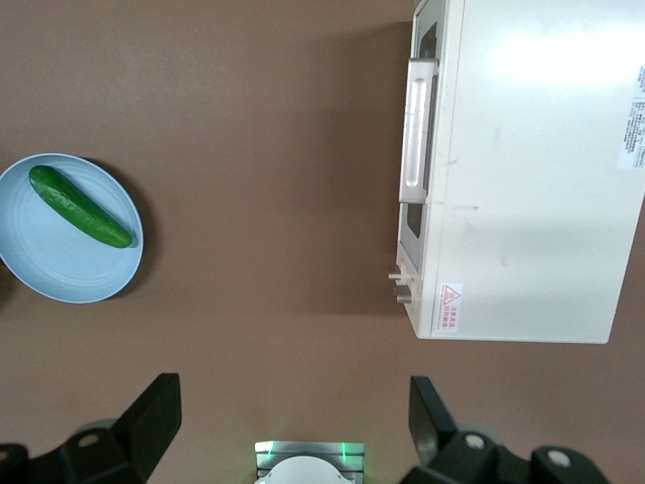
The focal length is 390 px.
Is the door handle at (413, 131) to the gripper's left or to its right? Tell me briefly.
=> Hmm, right.
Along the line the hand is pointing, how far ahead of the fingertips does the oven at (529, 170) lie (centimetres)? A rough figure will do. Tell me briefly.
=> About 22 centimetres, forward only.
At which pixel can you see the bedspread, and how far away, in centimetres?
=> This photo doesn't show any bedspread.
